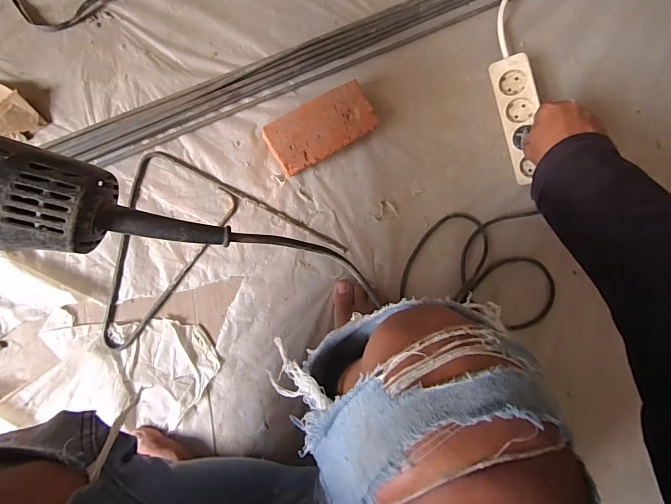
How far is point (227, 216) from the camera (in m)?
0.520
